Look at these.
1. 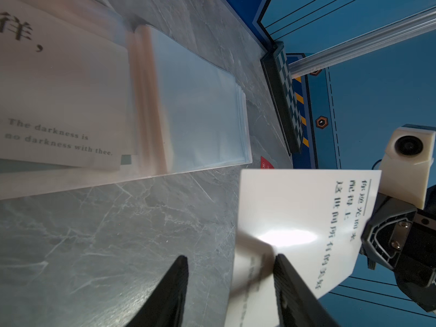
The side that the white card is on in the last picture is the left.
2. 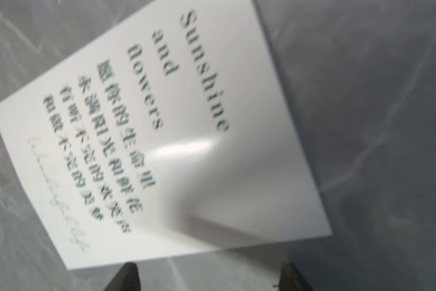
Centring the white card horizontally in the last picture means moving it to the right.
